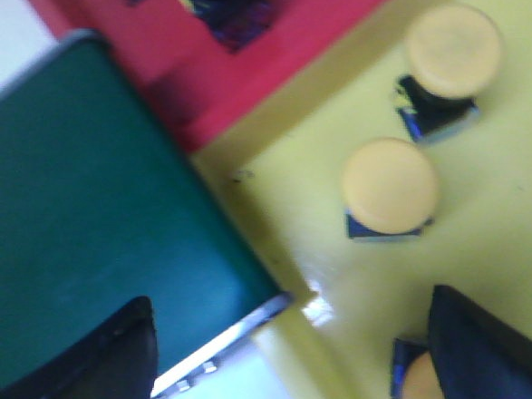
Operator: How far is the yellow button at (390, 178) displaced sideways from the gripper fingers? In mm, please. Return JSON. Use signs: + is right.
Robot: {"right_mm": 37}
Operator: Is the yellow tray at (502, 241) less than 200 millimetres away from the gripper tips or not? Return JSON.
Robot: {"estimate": true}
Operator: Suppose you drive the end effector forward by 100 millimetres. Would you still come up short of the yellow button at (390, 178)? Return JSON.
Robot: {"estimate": false}
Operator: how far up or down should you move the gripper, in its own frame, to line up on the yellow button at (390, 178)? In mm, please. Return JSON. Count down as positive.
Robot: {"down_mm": -19}
